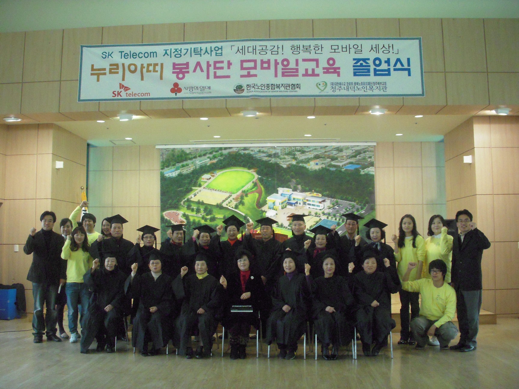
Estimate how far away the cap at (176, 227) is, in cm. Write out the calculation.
Endpoints: (167, 226), (182, 223)
Physical size: about 21.2 cm
Size in the image = sqrt((182 - 167)^2 + (226 - 223)^2) = 15 px
Focal length: about 570 px
Distance from the camera = focal length * physical size / size in the image = 570 * 21.2 / 15 = 805.6 cm
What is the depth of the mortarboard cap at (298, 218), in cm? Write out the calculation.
Endpoints: (287, 216), (306, 216)
Physical size: about 25.4 cm
Size in the image = 306 - 287 = 19 px
Distance from the camera = focal length * physical size / size in the image = 570 * 25.4 / 19 = 762.0 cm
